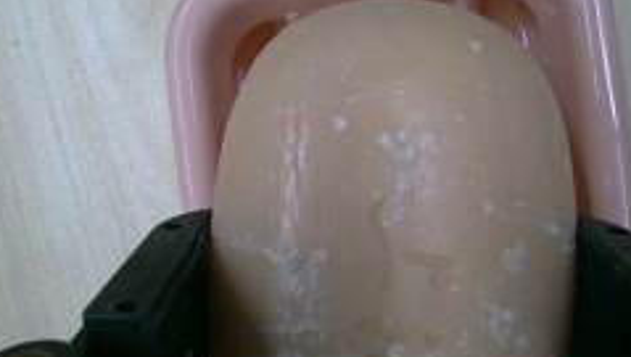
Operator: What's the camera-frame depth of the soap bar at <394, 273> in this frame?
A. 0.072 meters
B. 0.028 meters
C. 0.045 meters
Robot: A. 0.072 meters
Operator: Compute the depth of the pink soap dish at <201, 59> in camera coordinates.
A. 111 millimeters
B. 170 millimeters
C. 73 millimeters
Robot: A. 111 millimeters
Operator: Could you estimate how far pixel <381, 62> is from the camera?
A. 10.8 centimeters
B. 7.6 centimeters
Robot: B. 7.6 centimeters
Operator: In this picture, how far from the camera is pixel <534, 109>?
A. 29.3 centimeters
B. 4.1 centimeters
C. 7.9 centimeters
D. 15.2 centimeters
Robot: C. 7.9 centimeters
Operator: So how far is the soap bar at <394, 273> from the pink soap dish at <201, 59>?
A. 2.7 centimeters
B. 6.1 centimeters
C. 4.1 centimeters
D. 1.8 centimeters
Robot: B. 6.1 centimeters
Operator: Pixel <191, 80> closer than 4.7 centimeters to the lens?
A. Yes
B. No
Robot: B. No
